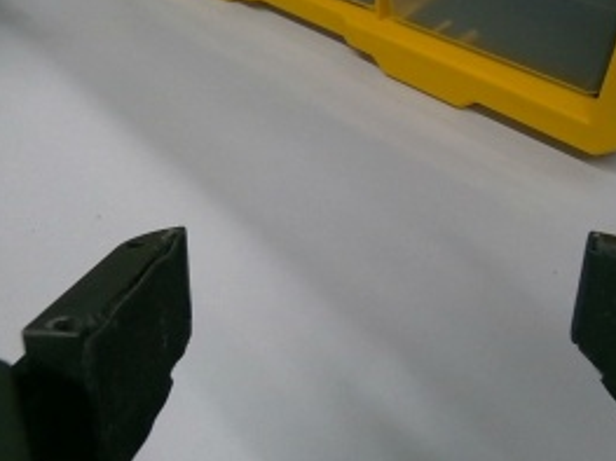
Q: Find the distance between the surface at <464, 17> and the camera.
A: 0.224 m.
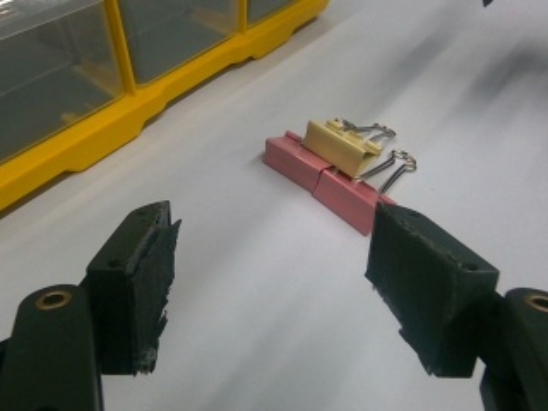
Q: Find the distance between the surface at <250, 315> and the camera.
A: 0.184 m.
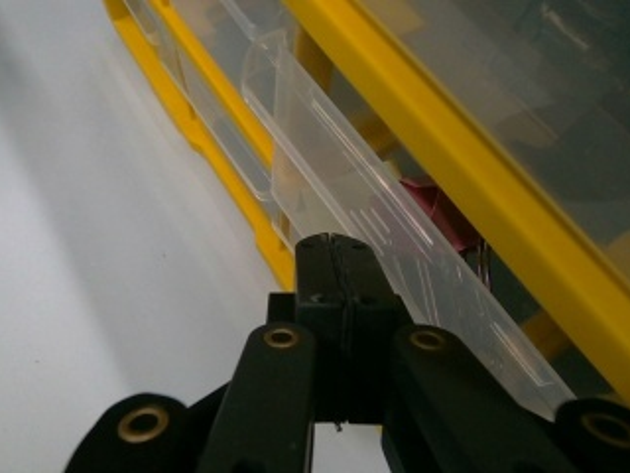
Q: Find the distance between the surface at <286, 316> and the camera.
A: 0.091 m.
